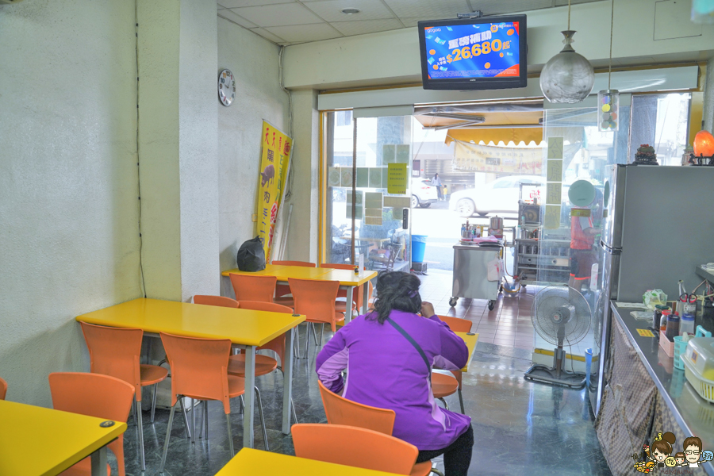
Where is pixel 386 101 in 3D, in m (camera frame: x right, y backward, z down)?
(0.34, -5.67, -1.56)

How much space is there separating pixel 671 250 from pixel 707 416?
1830 millimetres

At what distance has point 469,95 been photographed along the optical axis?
519 centimetres

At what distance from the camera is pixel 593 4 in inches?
171

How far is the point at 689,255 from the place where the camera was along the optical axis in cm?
318

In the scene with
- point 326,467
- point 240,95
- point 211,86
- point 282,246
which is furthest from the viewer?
point 282,246

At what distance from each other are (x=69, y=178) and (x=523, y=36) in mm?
3721

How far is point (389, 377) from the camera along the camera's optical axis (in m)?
2.01

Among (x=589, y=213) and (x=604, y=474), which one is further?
(x=589, y=213)

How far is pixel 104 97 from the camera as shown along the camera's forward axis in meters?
3.41

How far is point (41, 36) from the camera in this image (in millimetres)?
2959

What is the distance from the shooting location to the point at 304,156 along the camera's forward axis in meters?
6.07

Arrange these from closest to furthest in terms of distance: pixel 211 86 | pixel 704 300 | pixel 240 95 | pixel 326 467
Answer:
pixel 326 467, pixel 704 300, pixel 211 86, pixel 240 95

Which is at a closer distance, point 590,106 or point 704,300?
point 704,300

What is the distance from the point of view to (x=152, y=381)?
9.65 feet

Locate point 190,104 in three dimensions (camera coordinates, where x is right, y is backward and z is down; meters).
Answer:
(-1.24, -3.69, -1.00)

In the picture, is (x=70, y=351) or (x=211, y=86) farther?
(x=211, y=86)

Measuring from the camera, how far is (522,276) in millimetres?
7453

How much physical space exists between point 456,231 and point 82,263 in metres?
12.6

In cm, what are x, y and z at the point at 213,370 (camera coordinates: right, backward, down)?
(-77, -266, 71)

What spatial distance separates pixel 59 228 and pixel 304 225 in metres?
3.23

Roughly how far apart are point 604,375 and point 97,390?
2995 mm

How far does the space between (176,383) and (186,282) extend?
1.14 m
